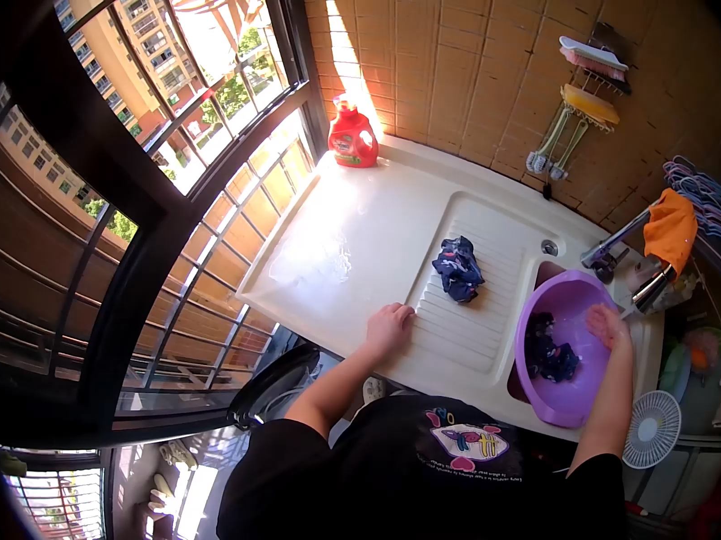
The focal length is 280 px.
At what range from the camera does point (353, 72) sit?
0.612m

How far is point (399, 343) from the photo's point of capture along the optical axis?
22.38 inches

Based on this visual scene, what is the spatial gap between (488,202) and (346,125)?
45.1 centimetres

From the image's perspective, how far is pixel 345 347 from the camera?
23.99 inches

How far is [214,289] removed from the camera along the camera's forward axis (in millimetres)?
1642

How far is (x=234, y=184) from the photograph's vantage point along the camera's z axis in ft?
4.497

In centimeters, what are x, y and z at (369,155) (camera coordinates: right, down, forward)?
(2.2, -33.3, 76.2)

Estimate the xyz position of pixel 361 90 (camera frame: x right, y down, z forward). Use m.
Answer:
(-0.008, -0.507, 0.665)

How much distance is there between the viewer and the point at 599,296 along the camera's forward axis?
566mm

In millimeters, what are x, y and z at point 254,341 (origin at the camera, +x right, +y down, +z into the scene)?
(-777, 514, 1878)

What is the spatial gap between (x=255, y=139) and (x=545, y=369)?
1.029 meters

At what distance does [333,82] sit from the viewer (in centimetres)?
67.8

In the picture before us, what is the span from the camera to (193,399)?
4.333 ft

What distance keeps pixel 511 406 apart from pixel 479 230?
0.464m

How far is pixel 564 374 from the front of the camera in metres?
0.626

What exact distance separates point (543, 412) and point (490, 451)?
385mm

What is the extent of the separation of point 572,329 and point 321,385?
2.563 feet
